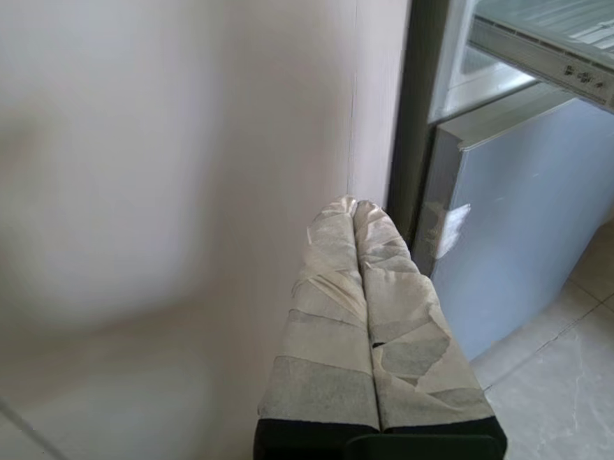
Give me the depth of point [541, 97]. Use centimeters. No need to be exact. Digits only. 62
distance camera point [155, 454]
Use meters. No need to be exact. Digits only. 0.72
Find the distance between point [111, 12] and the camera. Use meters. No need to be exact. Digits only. 0.32
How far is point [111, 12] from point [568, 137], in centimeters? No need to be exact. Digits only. 63
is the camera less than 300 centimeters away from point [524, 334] Yes
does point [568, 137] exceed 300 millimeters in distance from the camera Yes
